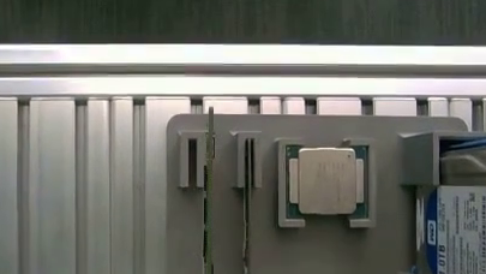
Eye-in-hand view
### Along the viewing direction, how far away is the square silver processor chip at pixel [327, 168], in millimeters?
308 mm

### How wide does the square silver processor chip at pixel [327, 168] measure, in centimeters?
3.8 cm

